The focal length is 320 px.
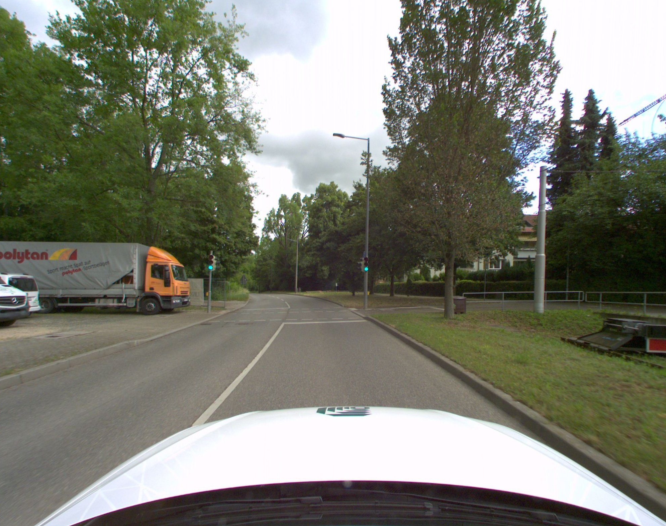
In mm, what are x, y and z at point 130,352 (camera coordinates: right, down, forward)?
(-4824, 2114, 7691)

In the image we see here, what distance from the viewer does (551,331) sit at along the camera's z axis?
12441 millimetres

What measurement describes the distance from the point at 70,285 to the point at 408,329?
16.2 m

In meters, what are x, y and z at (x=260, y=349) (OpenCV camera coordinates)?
(-1.78, 2.10, 7.89)

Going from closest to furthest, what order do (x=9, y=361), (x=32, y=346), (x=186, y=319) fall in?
(x=9, y=361)
(x=32, y=346)
(x=186, y=319)

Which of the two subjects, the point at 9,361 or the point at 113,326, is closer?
the point at 9,361

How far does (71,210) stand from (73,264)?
2.90 m

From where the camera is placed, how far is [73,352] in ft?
22.3

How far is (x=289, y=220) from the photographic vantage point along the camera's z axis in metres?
67.5

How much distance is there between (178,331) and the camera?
11178 millimetres

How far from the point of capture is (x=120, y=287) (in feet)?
52.5

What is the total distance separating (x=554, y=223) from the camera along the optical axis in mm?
21207

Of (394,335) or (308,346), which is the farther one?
(394,335)

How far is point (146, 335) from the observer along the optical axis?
9.81m

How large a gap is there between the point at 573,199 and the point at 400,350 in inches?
700

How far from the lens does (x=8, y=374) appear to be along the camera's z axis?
525cm

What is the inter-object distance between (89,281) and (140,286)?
2.22m

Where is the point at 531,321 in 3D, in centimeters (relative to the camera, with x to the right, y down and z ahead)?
(870, 255, 1395)

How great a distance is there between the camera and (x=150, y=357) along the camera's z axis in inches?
280

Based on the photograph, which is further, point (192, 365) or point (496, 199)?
point (496, 199)

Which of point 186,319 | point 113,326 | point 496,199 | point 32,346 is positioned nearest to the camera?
point 32,346

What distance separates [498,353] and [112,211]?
18873 mm

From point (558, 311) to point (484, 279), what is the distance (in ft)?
47.6
